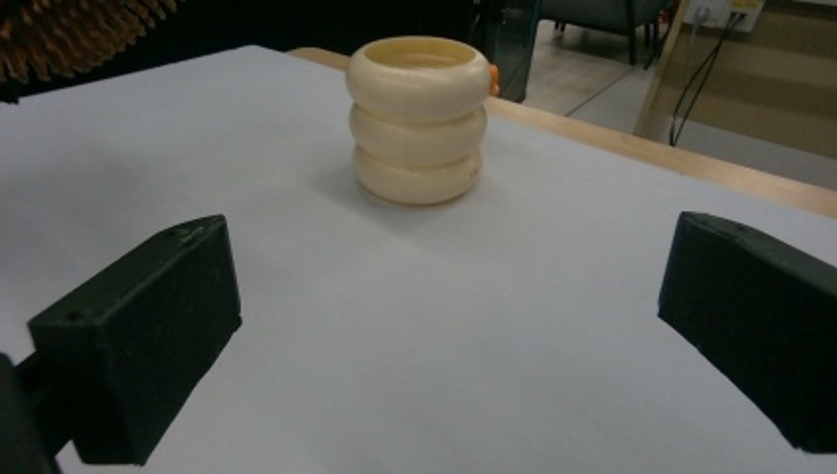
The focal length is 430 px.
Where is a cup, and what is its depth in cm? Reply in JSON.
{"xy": [421, 119], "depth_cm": 28.1}
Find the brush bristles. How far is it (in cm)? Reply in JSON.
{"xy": [68, 28], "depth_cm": 20.9}
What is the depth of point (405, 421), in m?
0.194
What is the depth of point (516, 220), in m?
0.316
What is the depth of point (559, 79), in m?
2.791
